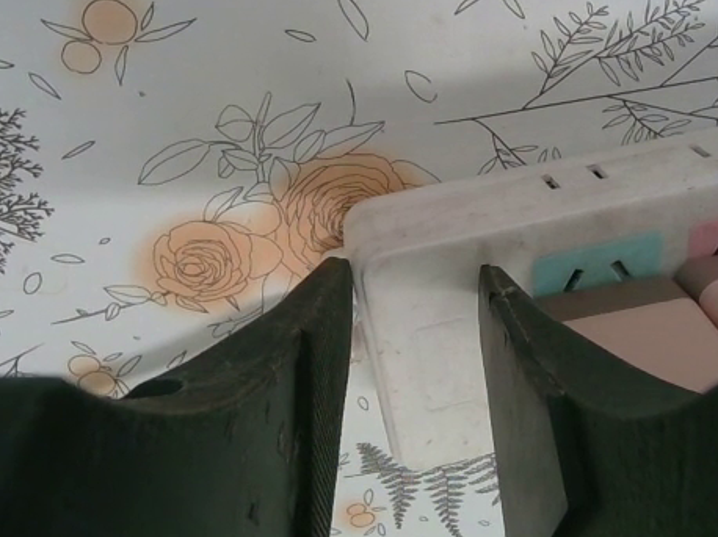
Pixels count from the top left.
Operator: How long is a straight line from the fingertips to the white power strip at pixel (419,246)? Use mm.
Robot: 9
